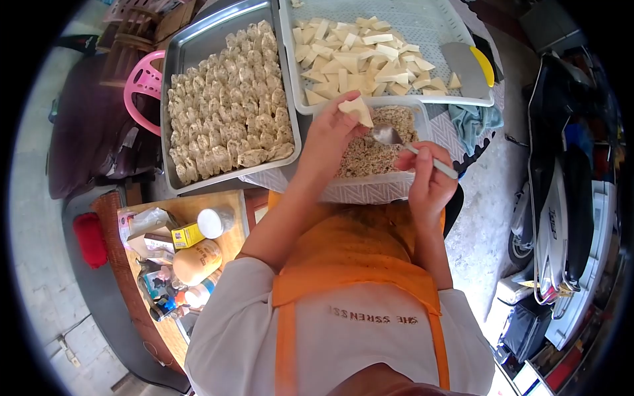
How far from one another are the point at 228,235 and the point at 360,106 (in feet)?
1.720

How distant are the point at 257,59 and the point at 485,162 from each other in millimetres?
1316

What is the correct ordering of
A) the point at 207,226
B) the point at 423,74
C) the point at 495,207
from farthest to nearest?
the point at 495,207 > the point at 207,226 > the point at 423,74

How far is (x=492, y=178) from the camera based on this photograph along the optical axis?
955 mm

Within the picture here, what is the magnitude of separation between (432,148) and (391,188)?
0.650 ft

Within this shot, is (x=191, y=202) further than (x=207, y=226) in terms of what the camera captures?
Yes

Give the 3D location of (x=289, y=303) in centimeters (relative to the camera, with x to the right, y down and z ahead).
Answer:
(-3.1, 11.7, 20.3)

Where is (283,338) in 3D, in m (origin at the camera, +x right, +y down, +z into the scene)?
(-0.033, 0.135, 0.162)

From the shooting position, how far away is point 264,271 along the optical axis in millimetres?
302

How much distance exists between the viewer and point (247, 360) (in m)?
0.130

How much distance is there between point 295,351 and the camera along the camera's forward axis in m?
0.149

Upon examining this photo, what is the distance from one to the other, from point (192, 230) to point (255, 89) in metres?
0.409

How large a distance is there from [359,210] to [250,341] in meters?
0.376

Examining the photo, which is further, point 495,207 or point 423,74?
point 495,207

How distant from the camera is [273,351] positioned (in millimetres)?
146

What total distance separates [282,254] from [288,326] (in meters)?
0.161

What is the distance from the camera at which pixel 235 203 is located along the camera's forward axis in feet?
1.878

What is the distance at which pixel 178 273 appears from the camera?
0.447 meters

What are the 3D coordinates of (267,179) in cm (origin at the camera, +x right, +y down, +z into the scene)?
(-10.4, -3.8, 42.1)

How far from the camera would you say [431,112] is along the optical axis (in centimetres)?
37.1

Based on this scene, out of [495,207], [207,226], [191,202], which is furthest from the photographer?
[495,207]

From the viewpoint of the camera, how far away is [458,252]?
1.042 m
